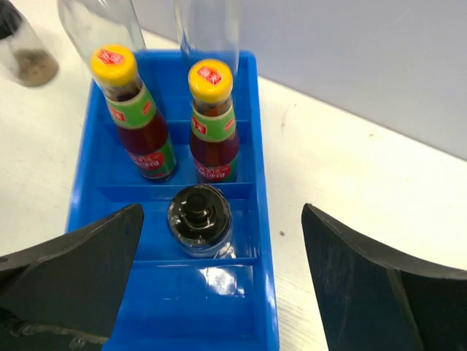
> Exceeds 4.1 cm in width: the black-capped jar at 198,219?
Yes.
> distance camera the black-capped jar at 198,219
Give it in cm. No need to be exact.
24 cm.
